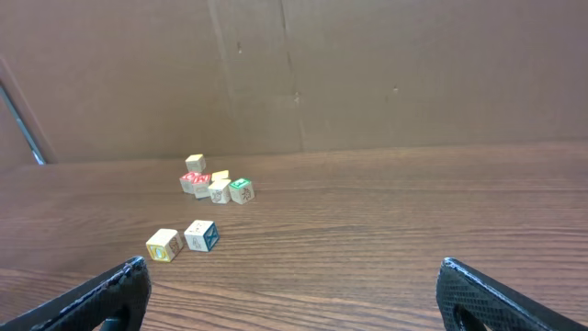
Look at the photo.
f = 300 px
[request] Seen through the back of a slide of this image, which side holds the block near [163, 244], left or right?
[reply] right
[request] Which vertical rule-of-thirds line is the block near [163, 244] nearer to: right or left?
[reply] left
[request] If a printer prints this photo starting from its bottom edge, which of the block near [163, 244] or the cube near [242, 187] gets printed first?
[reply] the block
